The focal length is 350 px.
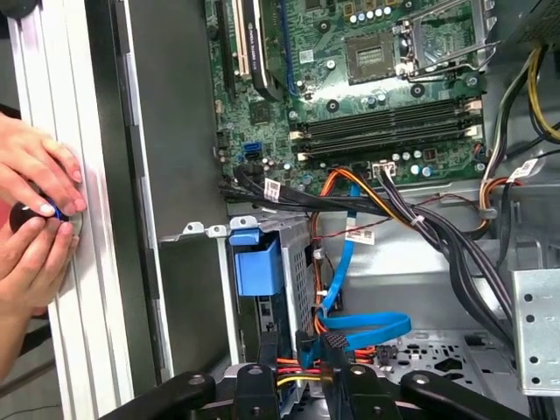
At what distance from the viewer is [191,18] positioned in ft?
1.080

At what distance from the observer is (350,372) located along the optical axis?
0.114 meters

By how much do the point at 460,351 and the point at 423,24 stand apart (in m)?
0.287

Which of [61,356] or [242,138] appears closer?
[242,138]

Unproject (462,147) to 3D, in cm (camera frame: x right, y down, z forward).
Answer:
(15.9, -5.7, 29.7)

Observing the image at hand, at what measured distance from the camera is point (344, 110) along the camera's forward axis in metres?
0.324

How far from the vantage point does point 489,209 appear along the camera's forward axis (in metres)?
0.266

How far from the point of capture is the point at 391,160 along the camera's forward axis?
0.310 metres

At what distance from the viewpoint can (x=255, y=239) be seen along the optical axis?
20.2 centimetres

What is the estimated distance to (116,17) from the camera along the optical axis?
0.210 m

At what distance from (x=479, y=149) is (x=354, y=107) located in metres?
0.112

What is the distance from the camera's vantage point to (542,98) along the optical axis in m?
0.285

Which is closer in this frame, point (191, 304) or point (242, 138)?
point (191, 304)

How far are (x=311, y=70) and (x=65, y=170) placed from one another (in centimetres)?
32.3

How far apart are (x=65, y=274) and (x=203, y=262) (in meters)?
0.265

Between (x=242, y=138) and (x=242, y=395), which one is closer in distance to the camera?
(x=242, y=395)

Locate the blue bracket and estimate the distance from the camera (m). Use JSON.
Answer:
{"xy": [258, 267], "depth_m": 0.207}

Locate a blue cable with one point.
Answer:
(360, 338)

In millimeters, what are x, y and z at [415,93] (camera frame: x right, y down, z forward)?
(121, -107, 305)
